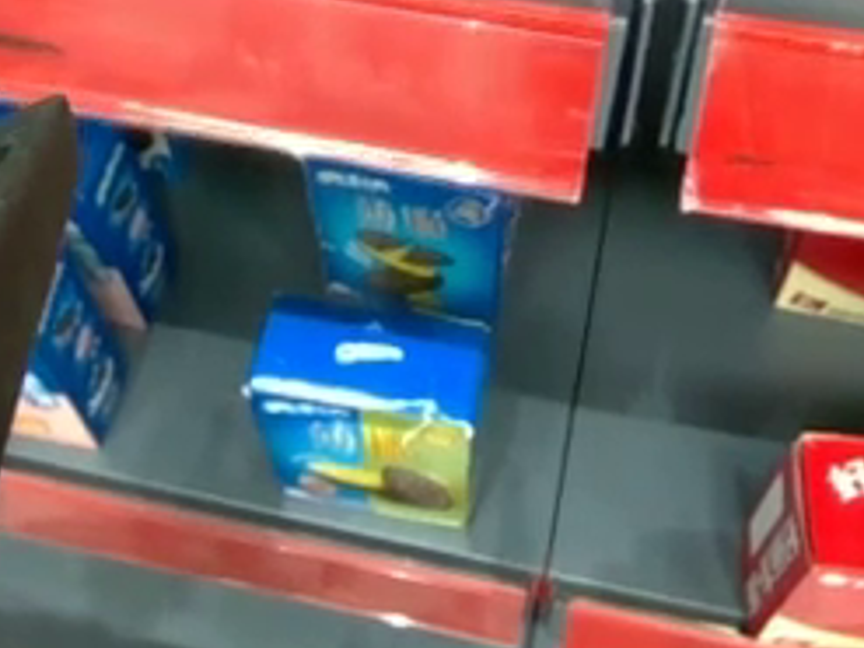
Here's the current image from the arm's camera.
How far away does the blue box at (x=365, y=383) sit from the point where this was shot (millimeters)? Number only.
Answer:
482
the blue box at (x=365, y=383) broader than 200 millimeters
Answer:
no
